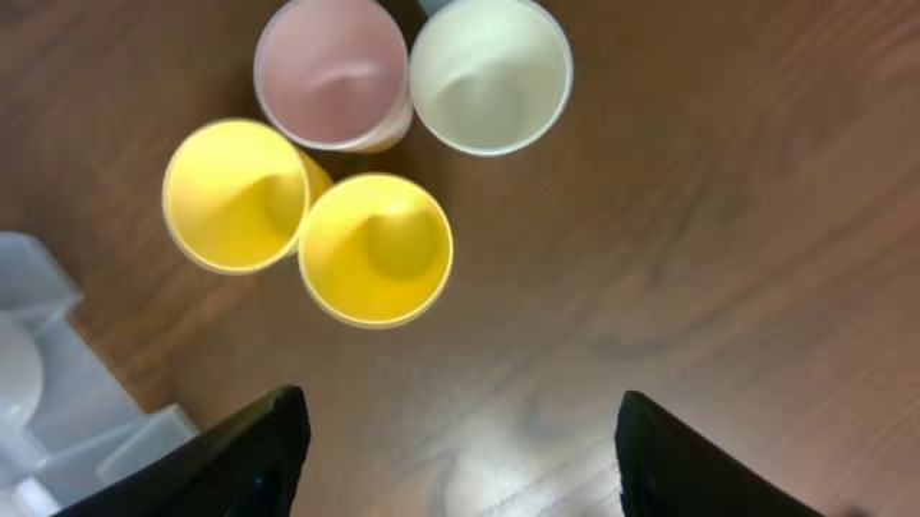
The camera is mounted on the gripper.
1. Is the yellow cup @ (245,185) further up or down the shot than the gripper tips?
In the shot, the yellow cup @ (245,185) appears further up.
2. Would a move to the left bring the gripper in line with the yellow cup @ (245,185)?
yes
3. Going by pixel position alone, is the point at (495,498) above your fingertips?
No.
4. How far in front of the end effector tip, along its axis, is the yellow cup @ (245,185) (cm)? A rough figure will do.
21 cm along the approach axis.
